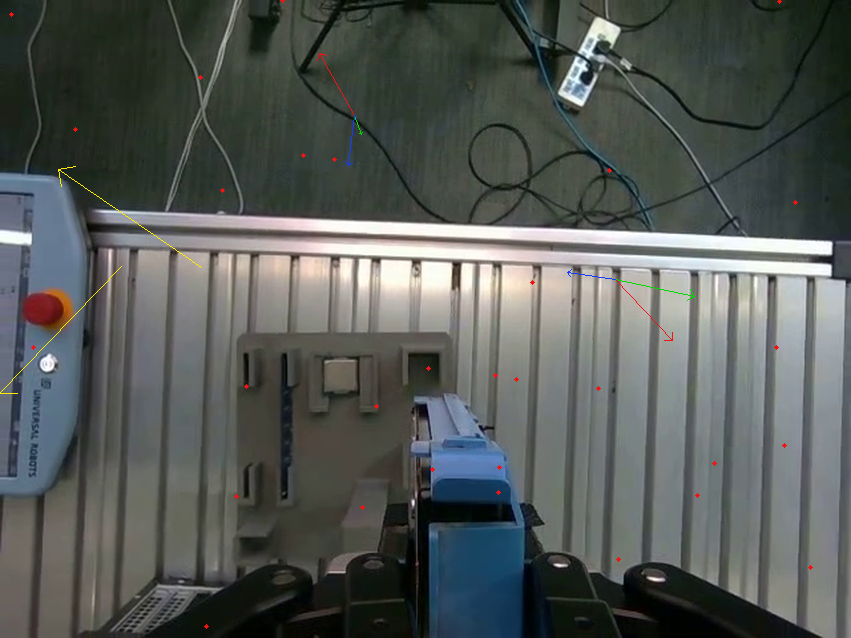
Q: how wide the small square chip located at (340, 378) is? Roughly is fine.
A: 31 mm.
